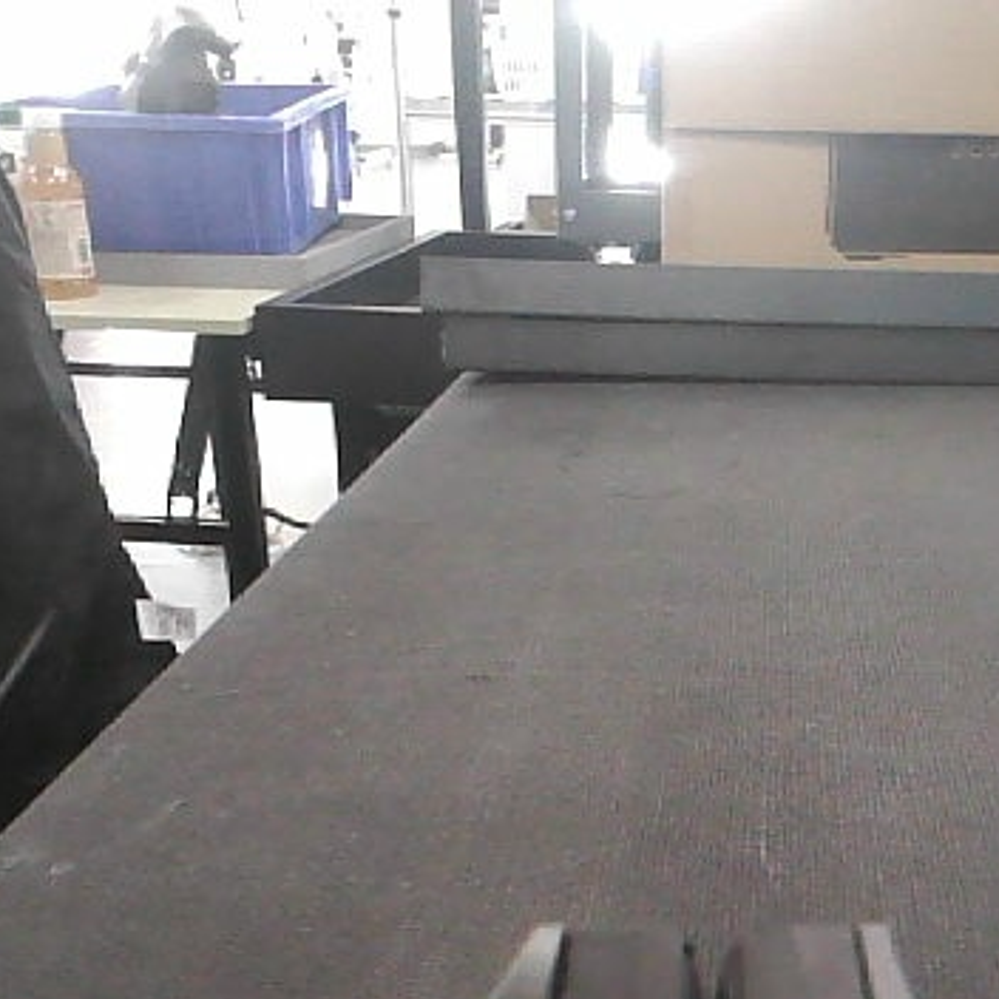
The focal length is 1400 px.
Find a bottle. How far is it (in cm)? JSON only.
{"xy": [49, 191], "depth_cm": 140.7}
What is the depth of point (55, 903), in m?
0.40
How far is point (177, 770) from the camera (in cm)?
47.1
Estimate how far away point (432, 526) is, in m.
0.70
